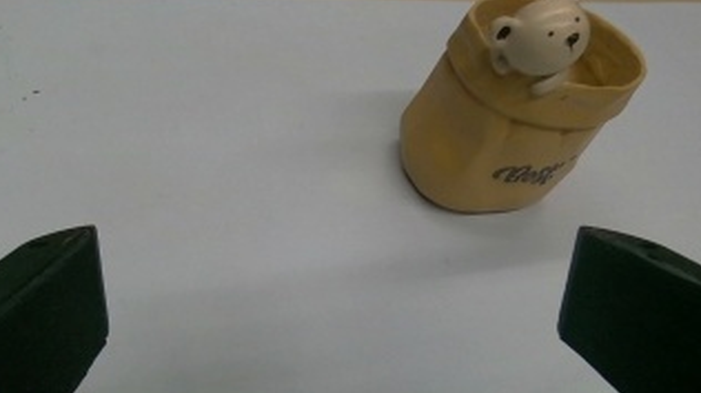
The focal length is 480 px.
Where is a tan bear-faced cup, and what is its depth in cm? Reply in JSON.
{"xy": [537, 72], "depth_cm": 16.8}
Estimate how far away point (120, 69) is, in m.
0.269
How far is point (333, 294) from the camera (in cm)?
20.2
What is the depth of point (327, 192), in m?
0.236
